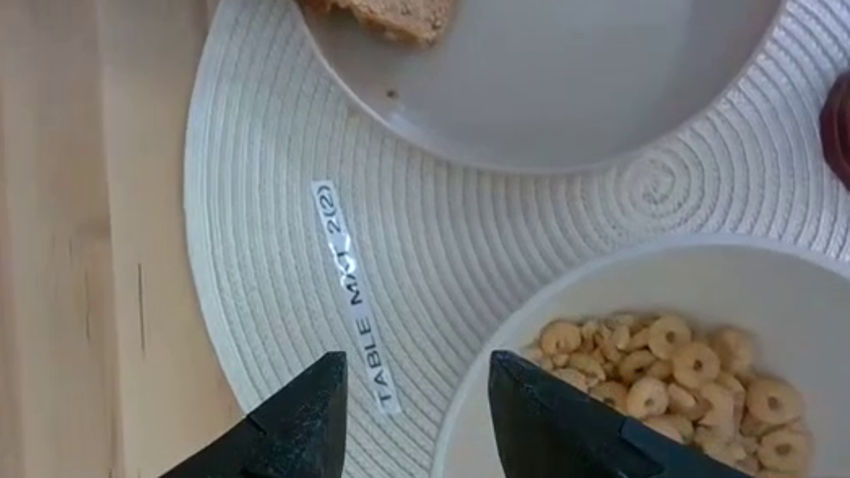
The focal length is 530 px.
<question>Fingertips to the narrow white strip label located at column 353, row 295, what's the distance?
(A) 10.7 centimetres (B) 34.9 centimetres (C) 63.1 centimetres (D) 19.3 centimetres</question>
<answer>(A) 10.7 centimetres</answer>
